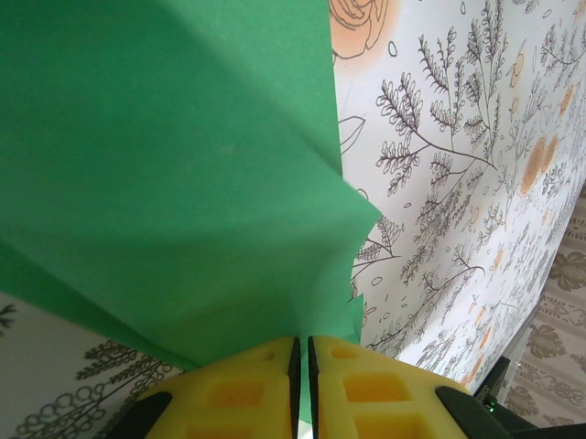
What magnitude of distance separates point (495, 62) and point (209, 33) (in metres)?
0.124

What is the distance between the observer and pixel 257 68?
6.1 centimetres

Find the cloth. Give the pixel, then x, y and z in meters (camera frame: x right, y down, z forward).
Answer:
(439,155), at (0.051, -0.023, 0.125)

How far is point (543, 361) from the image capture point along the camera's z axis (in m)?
0.601

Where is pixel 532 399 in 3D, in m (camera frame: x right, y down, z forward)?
(0.418, 0.317, 0.625)

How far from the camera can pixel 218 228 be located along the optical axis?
0.065 m

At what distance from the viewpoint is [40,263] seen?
4.7 cm

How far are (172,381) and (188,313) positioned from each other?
14mm

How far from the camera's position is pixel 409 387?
0.063m

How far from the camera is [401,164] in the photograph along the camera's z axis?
10.7 cm

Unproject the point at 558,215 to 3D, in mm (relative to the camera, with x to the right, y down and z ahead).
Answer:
(300, -5, 404)

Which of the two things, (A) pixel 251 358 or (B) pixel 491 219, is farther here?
(B) pixel 491 219

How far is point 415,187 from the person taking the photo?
0.388ft

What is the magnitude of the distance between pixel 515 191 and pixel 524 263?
157 millimetres

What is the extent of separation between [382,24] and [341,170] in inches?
1.35

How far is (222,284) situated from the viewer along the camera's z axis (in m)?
0.070

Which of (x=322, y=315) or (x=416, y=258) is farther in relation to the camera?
(x=416, y=258)

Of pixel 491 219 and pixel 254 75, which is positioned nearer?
pixel 254 75
